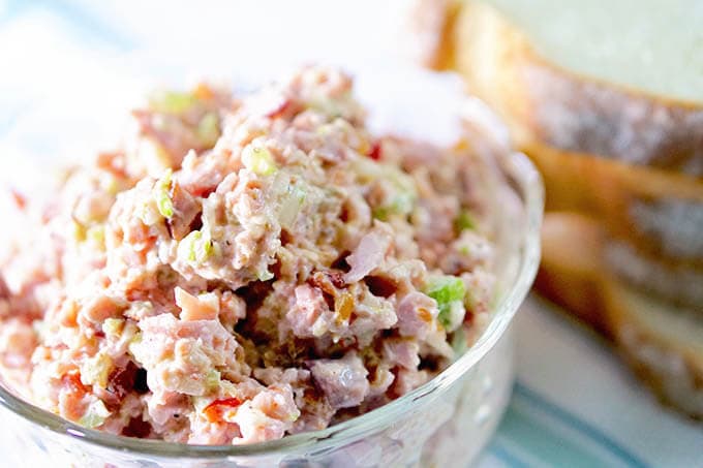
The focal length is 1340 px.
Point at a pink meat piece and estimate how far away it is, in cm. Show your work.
Location: (341, 380)
Edge pixels: (313, 362), (365, 396)
Size in pixels = √((365 − 313)² + (396 − 362)²) = 62 px
Actual size ≈ 1.2 cm
Depth = focal length × actual size ÷ size in pixels = 1340 × 1.2 ÷ 62 = 25.9 cm
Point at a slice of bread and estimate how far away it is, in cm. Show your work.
Location: (624, 312)
Edge pixels: (544, 223), (701, 415)
Size in pixels = √((701 − 544)² + (415 − 223)²) = 248 px
Actual size ≈ 6.5 cm
Depth = focal length × actual size ÷ size in pixels = 1340 × 6.5 ÷ 248 = 35.1 cm
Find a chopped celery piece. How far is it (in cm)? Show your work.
Location: (448, 299)
Edge pixels: (444, 276), (454, 328)
Size in pixels = √((454 − 444)² + (328 − 276)²) = 53 px
Actual size ≈ 1.1 cm
Depth = focal length × actual size ÷ size in pixels = 1340 × 1.1 ÷ 53 = 27.8 cm
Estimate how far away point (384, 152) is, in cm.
30.6
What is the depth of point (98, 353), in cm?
26.2
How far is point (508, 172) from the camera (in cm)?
33.5
